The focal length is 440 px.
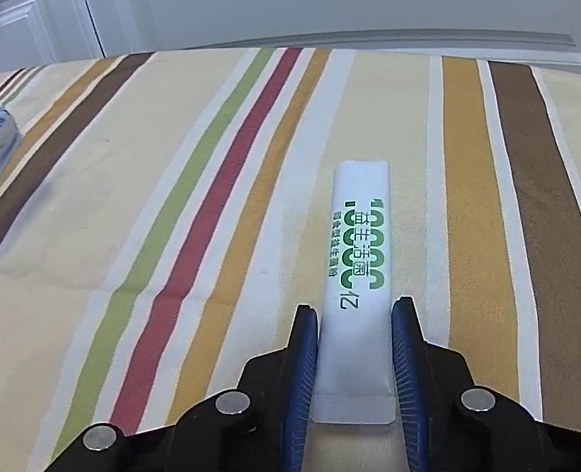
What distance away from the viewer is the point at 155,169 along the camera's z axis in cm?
22.3

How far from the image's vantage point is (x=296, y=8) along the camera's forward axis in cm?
49.8

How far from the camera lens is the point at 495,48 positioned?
0.514 metres

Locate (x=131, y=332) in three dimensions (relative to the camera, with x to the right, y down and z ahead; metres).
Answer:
(-0.061, 0.037, 0.158)

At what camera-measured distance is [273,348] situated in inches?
5.77

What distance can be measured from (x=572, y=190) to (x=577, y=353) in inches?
3.29

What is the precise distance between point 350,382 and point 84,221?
0.510ft

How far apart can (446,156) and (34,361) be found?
205mm

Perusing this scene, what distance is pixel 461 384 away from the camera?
83 mm

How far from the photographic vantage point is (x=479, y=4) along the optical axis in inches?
18.42

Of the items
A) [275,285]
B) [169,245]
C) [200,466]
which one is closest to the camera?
[200,466]

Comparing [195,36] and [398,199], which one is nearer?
[398,199]

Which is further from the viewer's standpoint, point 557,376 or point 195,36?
point 195,36

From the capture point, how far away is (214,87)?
0.271 metres

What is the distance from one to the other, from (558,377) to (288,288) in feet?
0.328

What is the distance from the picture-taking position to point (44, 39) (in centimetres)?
53.1

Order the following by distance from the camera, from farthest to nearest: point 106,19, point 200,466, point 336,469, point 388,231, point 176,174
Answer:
1. point 106,19
2. point 176,174
3. point 388,231
4. point 336,469
5. point 200,466

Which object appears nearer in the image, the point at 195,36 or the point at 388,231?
the point at 388,231

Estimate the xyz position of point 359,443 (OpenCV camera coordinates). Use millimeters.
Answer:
(19, 62, 121)

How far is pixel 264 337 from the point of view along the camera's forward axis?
0.150 meters

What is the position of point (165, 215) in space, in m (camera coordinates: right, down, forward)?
(-0.058, -0.009, 0.198)

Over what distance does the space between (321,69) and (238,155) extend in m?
0.094

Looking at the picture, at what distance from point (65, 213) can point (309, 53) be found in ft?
0.617
